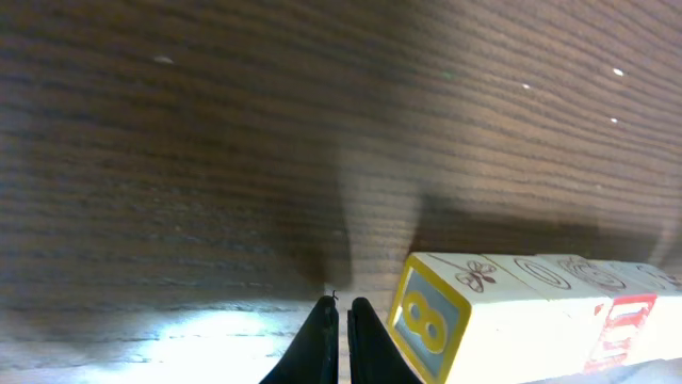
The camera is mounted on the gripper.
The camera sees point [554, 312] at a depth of 10 centimeters.
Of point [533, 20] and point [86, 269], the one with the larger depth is point [533, 20].
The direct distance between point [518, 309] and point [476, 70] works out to 7 centimeters.
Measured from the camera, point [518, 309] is 9 centimeters away.
